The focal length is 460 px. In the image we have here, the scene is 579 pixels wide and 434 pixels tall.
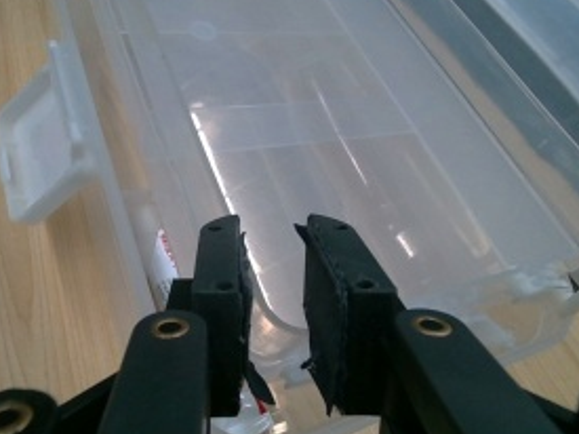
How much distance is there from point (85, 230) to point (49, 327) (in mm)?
60

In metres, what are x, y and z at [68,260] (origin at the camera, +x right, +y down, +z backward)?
(-0.122, 0.024, -0.240)

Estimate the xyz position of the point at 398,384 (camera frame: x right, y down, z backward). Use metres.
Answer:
(0.017, 0.026, -0.073)

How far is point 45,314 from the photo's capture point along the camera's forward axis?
0.722ft

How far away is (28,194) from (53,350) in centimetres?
7.9

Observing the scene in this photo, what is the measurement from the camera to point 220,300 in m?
0.08

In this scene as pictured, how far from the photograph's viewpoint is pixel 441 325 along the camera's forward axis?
0.243 ft

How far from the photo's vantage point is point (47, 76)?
0.20 meters

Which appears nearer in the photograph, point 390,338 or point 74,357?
point 390,338

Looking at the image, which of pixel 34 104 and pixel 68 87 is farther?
pixel 34 104

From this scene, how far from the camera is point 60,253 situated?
24.1 centimetres

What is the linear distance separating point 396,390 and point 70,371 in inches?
7.46

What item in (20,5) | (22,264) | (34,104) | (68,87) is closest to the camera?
(68,87)

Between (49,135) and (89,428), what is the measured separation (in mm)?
169

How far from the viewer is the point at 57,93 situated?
183mm

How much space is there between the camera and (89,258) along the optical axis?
0.24 m

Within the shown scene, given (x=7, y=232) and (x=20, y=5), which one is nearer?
(x=7, y=232)

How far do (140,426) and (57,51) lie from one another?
0.19 meters

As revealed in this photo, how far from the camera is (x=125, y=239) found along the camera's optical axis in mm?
159

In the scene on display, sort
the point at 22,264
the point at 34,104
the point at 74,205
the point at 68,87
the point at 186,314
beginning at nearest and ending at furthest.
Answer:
the point at 186,314, the point at 68,87, the point at 34,104, the point at 22,264, the point at 74,205

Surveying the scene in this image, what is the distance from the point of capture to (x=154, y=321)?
7.0 cm

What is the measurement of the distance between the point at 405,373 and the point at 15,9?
1.309ft

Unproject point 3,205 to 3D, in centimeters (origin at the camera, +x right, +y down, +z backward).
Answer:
(-16.3, -0.7, -24.4)
